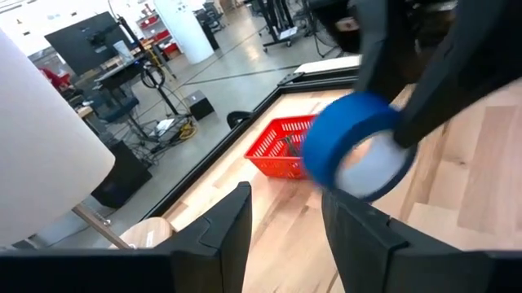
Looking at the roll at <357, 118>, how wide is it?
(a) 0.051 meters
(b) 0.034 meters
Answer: a
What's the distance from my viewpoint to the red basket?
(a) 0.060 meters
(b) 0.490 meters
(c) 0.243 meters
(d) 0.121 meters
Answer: b
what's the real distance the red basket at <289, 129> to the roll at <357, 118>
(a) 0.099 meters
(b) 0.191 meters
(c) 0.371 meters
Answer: c
